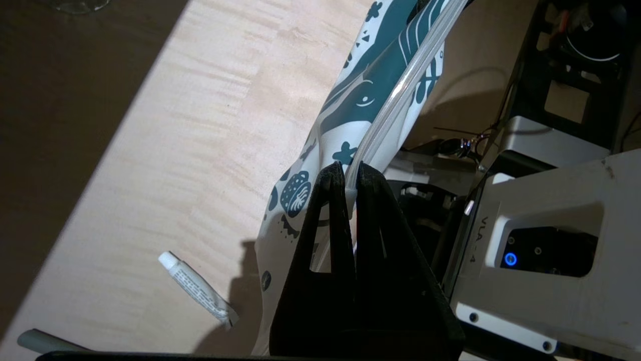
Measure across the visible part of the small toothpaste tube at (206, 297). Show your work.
Physical size ≈ 7.4 cm
Opposite edges: (162, 253), (234, 324)
Apparent size = sqrt((234 - 162)^2 + (324 - 253)^2) = 101 px
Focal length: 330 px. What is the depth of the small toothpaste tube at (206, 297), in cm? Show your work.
Depth = focal length * physical size / apparent size = 330 * 7.4 / 101 = 24.2 cm
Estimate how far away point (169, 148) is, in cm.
25.6
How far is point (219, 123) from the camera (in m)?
0.26
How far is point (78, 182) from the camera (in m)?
0.24
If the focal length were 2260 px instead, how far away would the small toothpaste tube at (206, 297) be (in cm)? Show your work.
Depth = focal length * physical size / apparent size = 2260 * 7.4 / 101 = 165.6 cm
